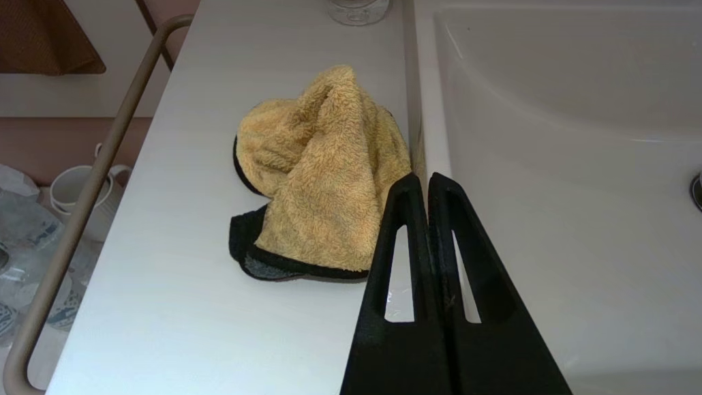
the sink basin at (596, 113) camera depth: 43.8 cm
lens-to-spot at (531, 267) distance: 34.0 cm
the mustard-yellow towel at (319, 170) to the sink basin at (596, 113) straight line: 32.3 cm
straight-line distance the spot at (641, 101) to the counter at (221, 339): 43.8 cm
